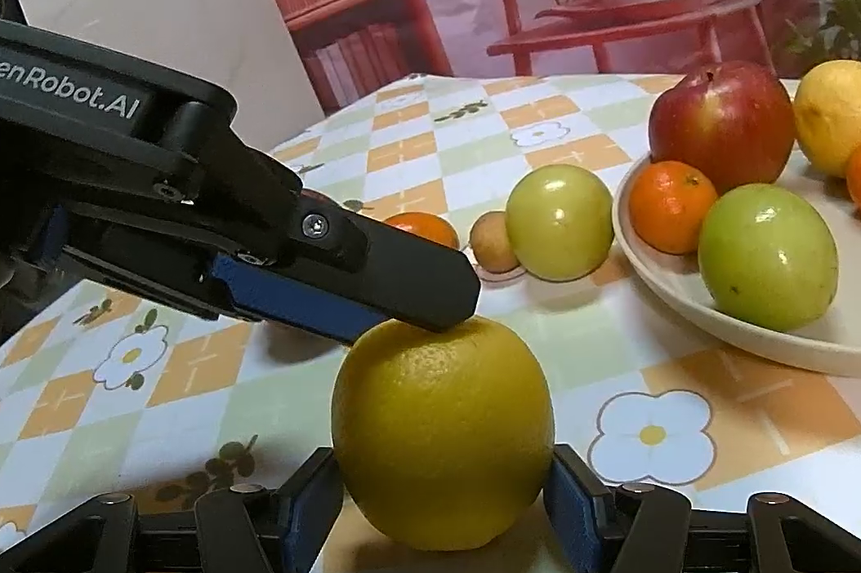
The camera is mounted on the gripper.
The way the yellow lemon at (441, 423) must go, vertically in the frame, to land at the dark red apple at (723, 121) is up.
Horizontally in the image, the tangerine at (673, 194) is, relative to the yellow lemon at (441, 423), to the right.
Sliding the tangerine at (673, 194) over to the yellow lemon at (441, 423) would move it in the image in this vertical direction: down.
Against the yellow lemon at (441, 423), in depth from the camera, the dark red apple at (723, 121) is farther.
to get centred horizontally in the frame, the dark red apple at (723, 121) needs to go left.
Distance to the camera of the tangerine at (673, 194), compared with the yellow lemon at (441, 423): farther.
